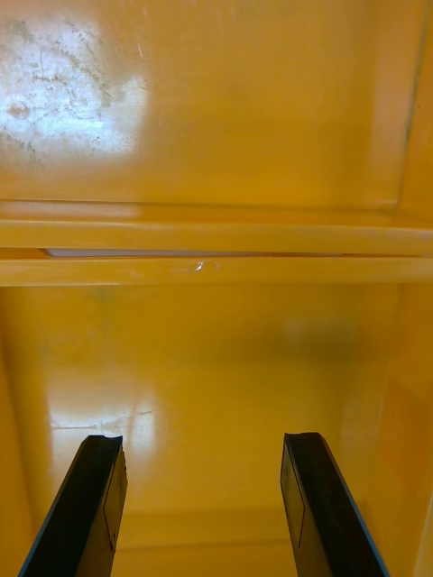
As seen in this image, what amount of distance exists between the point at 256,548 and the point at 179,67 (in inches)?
15.51

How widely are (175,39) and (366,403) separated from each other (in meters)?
0.302

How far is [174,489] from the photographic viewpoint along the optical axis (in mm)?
305

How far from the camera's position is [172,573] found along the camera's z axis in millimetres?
305

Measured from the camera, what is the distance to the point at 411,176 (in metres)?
0.240

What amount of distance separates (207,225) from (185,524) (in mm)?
281

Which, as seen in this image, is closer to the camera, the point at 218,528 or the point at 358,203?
the point at 358,203

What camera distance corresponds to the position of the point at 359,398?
29.1 centimetres

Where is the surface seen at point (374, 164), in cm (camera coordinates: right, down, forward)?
(11.4, -7.9, 24.1)

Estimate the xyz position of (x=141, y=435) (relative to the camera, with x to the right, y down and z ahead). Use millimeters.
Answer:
(-55, 128, 289)

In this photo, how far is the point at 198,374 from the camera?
0.276 meters

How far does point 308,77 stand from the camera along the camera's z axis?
224 mm

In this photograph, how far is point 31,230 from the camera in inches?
7.07

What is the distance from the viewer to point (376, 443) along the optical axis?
0.303 metres

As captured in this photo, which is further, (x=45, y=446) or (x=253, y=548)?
(x=253, y=548)

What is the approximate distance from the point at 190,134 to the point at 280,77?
6.7 cm

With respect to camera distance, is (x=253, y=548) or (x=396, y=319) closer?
(x=396, y=319)

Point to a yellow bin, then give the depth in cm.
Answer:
(216, 91), 22.3 cm
